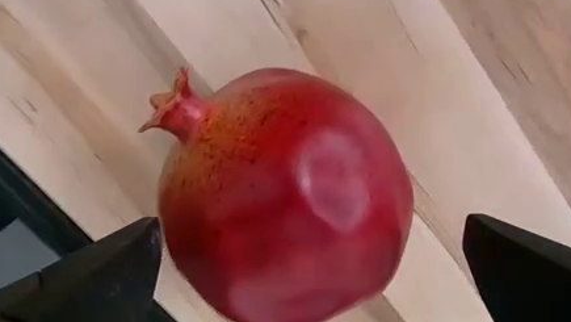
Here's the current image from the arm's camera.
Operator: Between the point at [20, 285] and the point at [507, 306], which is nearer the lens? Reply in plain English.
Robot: Of the point at [507, 306] and the point at [20, 285], the one in front from the camera's view is the point at [20, 285].
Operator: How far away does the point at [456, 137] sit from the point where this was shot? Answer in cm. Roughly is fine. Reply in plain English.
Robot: The point at [456, 137] sits 17 centimetres from the camera.
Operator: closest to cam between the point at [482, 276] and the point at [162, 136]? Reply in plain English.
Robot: Out of the point at [482, 276] and the point at [162, 136], closest to the camera is the point at [482, 276].
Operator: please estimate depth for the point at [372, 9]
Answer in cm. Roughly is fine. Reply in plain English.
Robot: The picture puts the point at [372, 9] at a depth of 15 centimetres.
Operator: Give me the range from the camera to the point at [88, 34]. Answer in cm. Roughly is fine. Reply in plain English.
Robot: The point at [88, 34] sits 17 centimetres from the camera.
